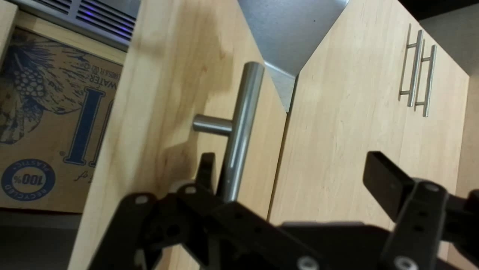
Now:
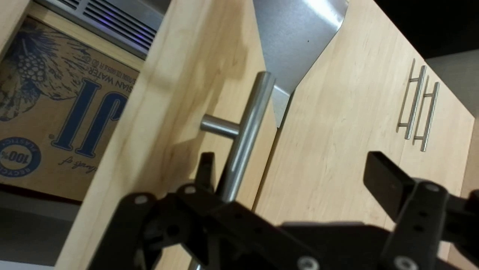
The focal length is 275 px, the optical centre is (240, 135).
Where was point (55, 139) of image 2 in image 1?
[66, 155]
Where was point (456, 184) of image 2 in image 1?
[456, 144]
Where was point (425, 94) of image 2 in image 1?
[422, 59]
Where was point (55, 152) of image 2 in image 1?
[69, 168]
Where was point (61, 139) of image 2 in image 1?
[73, 154]
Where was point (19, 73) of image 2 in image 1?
[18, 91]
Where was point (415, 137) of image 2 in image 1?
[416, 103]
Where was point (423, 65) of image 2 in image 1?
[420, 29]
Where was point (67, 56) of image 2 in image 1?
[65, 65]
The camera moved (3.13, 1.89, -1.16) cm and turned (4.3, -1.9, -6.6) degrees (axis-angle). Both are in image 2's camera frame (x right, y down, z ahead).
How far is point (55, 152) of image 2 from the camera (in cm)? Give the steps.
In image 1: (69, 168)
Lens distortion: small
With the camera's turn undone = (69, 168) rotated by (-4.3, 1.9, 6.6) degrees = (76, 169)
Parallax in x = 76 − 55 = 21 px
Pixels from centre = 76 − 240 = -164 px
Depth = (focal length × move right − pixels from centre × move ahead) / parallax = (275 × 3.13 − (-164) × (-1.16)) / 21 = (860.75 − 190.24) / 21 = 670.51 / 21 = 31.9 cm
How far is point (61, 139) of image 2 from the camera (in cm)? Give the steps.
In image 1: (73, 154)
Lens distortion: small
With the camera's turn undone = (73, 154) rotated by (-4.3, 1.9, 6.6) degrees = (82, 156)
Parallax in x = 82 − 61 = 21 px
Pixels from centre = 82 − 240 = -158 px
Depth = (focal length × move right − pixels from centre × move ahead) / parallax = (275 × 3.13 − (-158) × (-1.16)) / 21 = (860.75 − 183.28) / 21 = 677.47 / 21 = 32.3 cm
